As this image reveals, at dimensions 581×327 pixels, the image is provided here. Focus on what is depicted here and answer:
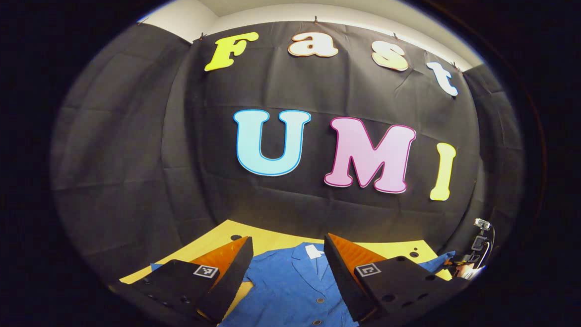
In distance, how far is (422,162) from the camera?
0.53 m

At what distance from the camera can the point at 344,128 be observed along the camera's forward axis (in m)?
0.59

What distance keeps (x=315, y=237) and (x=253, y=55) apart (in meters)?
1.10

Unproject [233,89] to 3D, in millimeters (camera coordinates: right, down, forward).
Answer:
(-279, -421, 672)

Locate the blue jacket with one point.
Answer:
[287,294]

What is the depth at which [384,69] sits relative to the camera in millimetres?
531

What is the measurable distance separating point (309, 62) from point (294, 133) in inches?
15.95

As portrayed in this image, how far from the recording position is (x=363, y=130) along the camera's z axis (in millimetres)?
578

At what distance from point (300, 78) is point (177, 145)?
76.3 cm

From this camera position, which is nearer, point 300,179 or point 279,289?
point 279,289

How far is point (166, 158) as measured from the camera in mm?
706

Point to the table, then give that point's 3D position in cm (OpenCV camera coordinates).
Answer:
(207,243), at (-35.7, 38.4, 53.4)

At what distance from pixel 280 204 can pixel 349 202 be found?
318mm

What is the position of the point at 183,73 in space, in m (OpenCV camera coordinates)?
(-0.668, -0.658, 0.676)

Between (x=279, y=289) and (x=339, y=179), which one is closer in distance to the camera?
(x=279, y=289)

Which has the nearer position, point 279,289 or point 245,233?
point 279,289

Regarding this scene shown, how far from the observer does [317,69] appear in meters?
0.59

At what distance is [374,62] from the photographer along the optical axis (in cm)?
53.7

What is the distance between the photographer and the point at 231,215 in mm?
783
